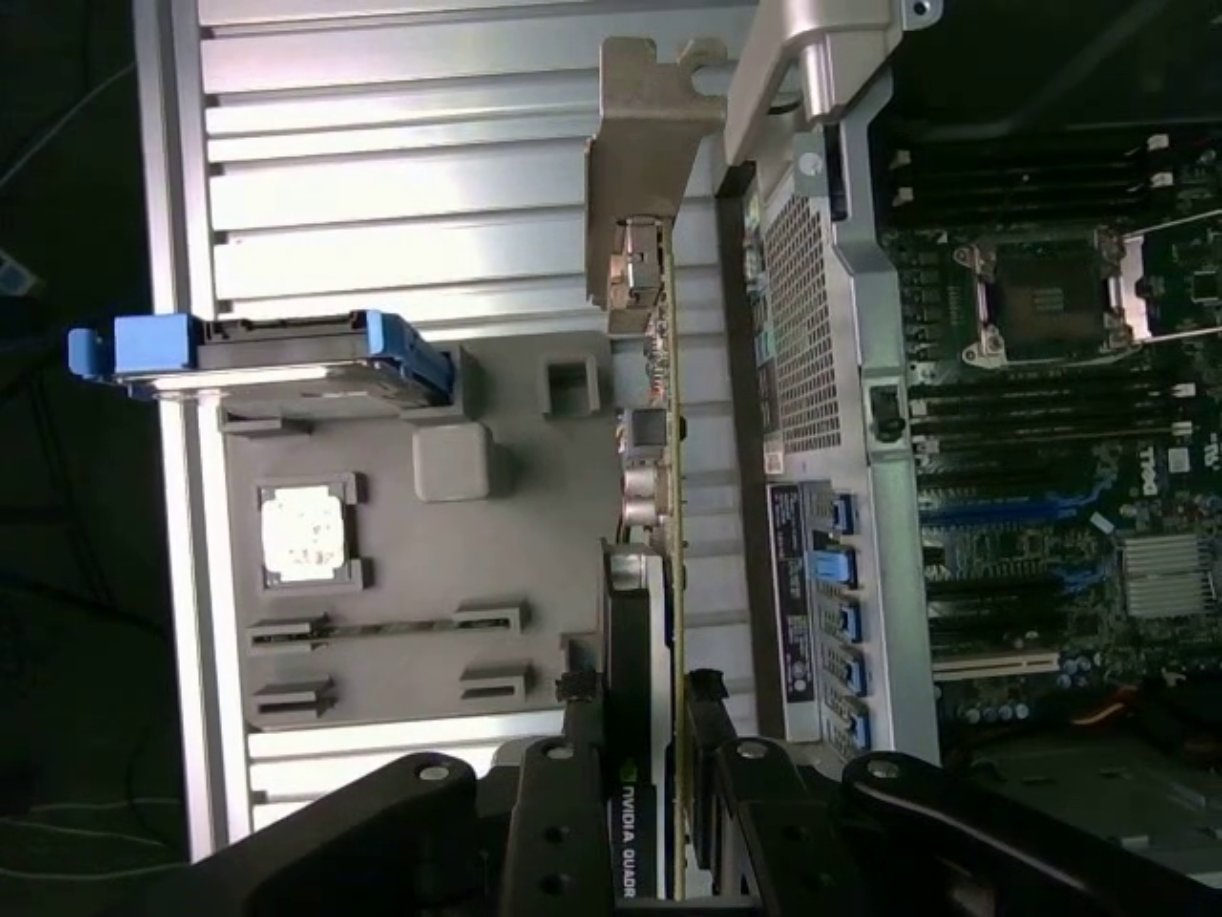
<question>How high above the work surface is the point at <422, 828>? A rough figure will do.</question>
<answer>325 millimetres.</answer>
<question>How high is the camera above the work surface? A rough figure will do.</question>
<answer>420 millimetres.</answer>
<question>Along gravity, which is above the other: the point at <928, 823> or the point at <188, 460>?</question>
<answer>The point at <928, 823>.</answer>
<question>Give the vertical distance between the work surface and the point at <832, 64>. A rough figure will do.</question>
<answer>157 millimetres.</answer>
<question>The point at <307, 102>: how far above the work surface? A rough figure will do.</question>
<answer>0 millimetres.</answer>
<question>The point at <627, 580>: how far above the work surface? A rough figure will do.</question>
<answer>268 millimetres.</answer>
